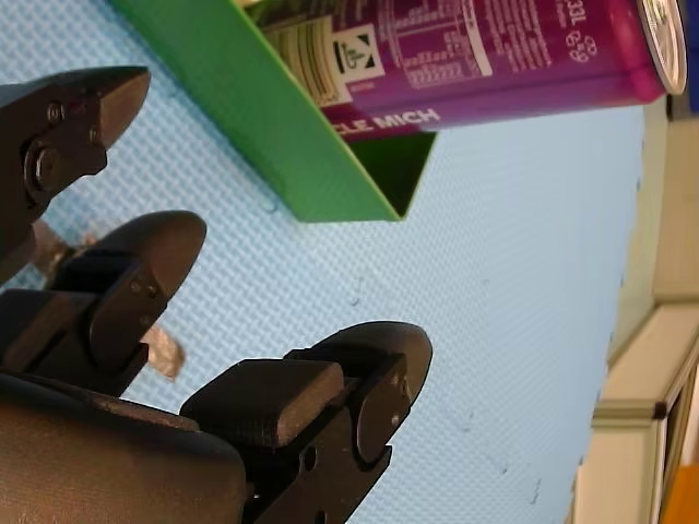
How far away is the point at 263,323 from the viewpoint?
0.851ft

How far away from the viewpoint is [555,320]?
0.421 meters

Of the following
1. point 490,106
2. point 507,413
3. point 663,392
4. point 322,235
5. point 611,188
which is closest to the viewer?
point 490,106

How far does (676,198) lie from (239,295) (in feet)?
4.360

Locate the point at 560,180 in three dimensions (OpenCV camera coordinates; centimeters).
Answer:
(14.2, -2.7, 43.3)

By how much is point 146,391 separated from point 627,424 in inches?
37.73

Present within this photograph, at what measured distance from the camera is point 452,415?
1.115ft

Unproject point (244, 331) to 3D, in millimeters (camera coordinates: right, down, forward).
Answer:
(-22, 33, 253)

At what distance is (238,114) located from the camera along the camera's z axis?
23.9cm

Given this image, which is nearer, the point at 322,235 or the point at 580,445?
the point at 322,235

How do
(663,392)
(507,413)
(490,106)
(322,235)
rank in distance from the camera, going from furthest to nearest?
(663,392)
(507,413)
(322,235)
(490,106)

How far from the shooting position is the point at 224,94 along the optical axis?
23.3 cm

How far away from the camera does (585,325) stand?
45.6cm

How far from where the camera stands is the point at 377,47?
0.210 m

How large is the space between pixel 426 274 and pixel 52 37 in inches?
7.41

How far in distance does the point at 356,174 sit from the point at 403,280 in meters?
0.090

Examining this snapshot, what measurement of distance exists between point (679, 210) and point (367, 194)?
4.272 feet

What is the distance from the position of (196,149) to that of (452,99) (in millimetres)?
82

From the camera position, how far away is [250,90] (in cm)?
22.7

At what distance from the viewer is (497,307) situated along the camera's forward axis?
37.1 centimetres

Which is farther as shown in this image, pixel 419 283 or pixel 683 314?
pixel 683 314

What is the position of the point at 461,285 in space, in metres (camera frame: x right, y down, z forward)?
(0.067, 0.026, 0.349)

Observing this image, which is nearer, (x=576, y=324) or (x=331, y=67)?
(x=331, y=67)
